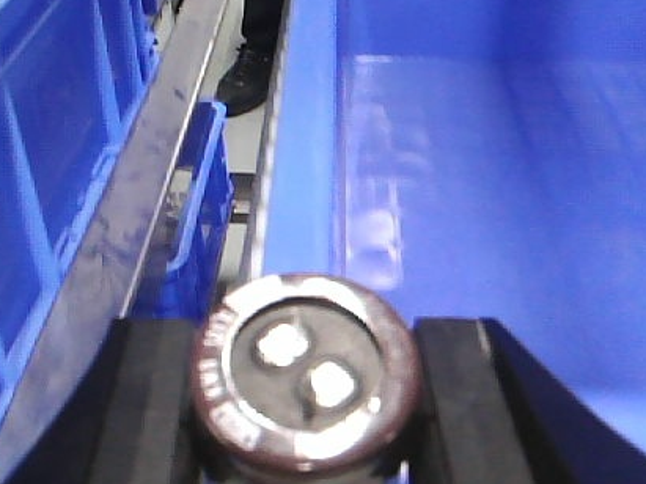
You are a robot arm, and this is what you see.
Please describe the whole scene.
A gripper holds a round, dark brown object with a pale ring and two shiny metal terminals on its end. Blue plastic bins are on either side, with a grey metal rail on the left. Part of a person's dark shoe can be seen near the top.
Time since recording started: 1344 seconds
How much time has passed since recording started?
1344 seconds
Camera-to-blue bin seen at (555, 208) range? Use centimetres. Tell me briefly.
About 46.3 cm from the camera.
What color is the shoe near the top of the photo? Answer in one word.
Black
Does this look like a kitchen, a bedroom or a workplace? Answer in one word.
Workplace
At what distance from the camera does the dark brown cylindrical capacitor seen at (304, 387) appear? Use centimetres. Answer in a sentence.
The dark brown cylindrical capacitor seen at (304, 387) sits about 9.6 cm away.
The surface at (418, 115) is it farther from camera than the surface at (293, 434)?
Yes.
